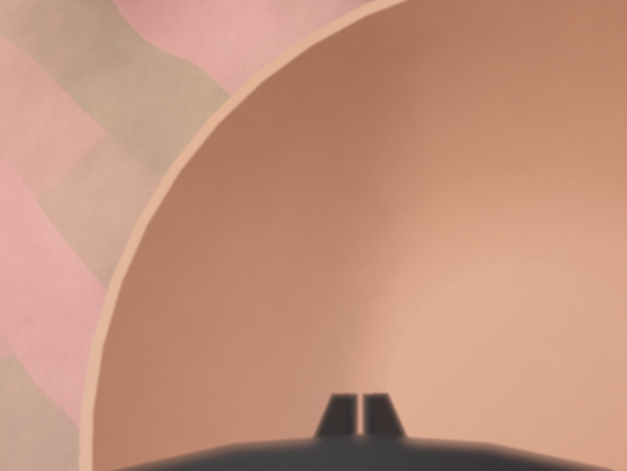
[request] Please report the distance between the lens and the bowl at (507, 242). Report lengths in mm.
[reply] ~173 millimetres
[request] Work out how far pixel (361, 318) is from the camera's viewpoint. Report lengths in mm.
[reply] ~182 millimetres
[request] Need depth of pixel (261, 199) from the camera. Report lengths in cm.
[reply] ~17.5 centimetres
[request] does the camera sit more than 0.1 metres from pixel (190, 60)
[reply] yes
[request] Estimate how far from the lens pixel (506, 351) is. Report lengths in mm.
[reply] ~166 millimetres
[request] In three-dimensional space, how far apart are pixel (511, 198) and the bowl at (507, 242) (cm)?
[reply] ~1.0 centimetres
